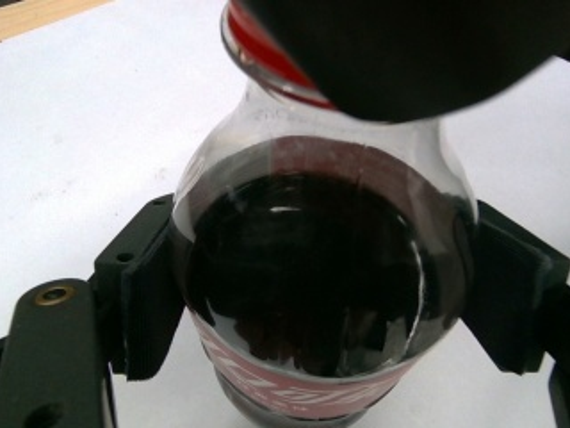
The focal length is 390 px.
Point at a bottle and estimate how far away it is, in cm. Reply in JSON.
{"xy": [323, 222], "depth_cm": 6.8}
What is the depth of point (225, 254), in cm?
7.3
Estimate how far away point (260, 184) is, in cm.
7.1
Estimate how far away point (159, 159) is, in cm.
27.0
